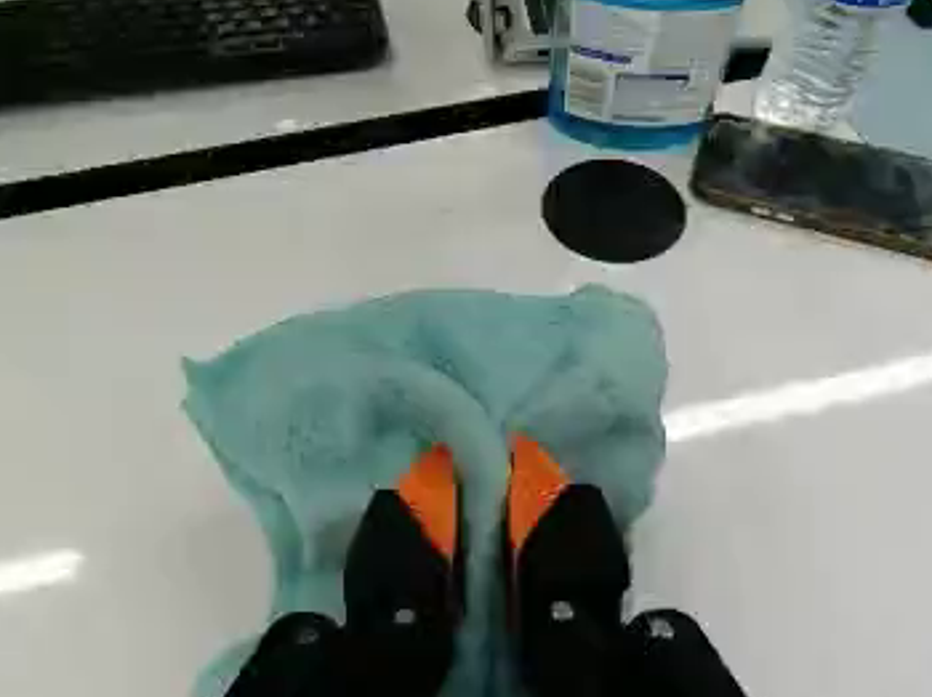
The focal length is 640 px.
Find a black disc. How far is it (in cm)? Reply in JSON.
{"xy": [608, 208], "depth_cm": 40.4}
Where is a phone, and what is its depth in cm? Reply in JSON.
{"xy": [874, 195], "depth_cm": 39.5}
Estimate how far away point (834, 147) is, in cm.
41.6
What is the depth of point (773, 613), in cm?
27.7
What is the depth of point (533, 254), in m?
0.389
